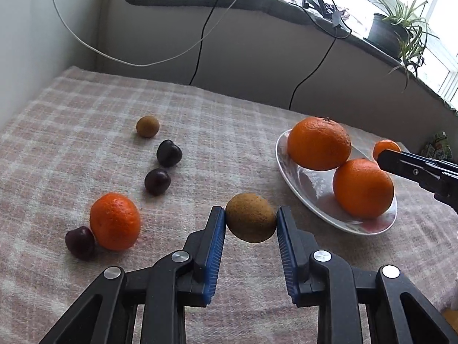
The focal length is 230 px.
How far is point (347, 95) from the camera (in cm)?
56.6
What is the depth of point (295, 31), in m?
0.447
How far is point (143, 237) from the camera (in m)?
0.156
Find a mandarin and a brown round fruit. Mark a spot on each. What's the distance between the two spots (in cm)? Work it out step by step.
Mandarin: pixel (115, 221), depth ≈ 12.5 cm
Brown round fruit: pixel (251, 218), depth ≈ 10.8 cm
Gap across the image ≈ 8.9 cm
Depth gap = 12.5 - 10.8 = 1.7 cm
Straight-line distance = √(gap across the image² + depth gap²) = √(8.9² + 1.7²) = 9.1 cm
